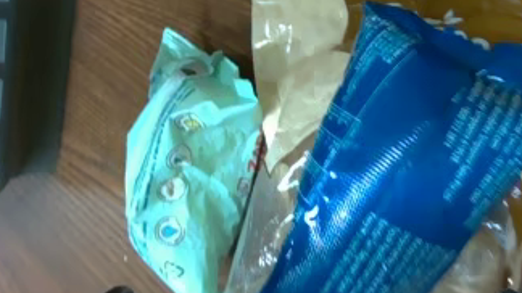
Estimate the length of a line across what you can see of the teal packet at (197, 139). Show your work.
True span ≈ 10.1 cm
Endpoints: (156, 271), (223, 56)
Span in the image = √((223 − 156)² + (271 − 56)²) = 225 px
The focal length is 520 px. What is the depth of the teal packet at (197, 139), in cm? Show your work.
Depth = focal length × true span / span in the image = 520 × 10.1 / 225 = 23.3 cm
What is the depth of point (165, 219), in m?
0.23
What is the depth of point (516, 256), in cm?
15.1
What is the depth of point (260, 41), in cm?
21.7
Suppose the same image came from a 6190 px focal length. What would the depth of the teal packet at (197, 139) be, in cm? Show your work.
Depth = focal length × true span / span in the image = 6190 × 10.1 / 225 = 277.9 cm
